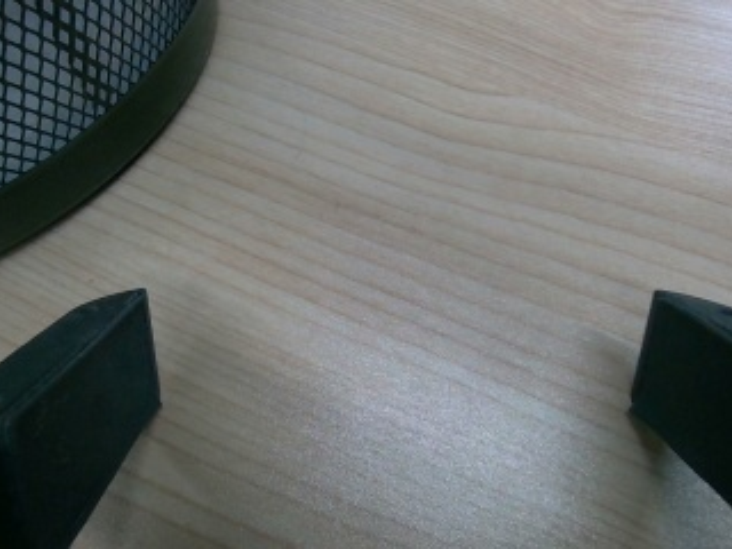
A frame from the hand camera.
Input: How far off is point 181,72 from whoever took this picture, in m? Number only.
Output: 0.13
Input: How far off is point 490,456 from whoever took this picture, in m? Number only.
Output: 0.10
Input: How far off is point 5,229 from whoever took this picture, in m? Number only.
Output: 0.11
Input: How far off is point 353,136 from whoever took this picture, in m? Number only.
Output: 0.14
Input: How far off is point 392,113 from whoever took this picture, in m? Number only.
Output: 0.14
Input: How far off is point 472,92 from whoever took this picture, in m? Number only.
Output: 0.14
